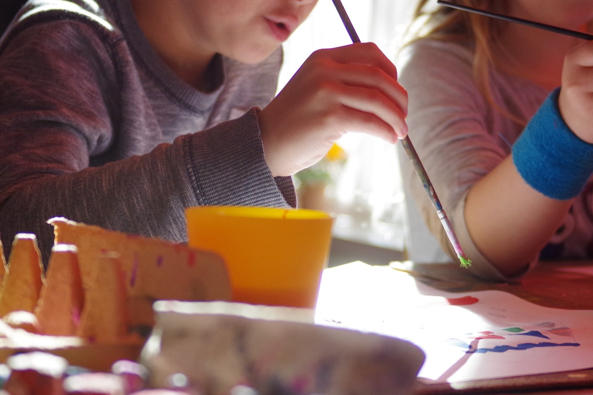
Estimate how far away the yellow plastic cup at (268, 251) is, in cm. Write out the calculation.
Edge pixels: (187, 237), (329, 248)
True size ~ 8.2 cm
Size in the image = sqrt((329 - 187)**2 + (248 - 237)**2) = 142 px
Focal length ~ 870 px
Depth = focal length * true size / size in the image = 870 * 8.2 / 142 = 50.2 cm
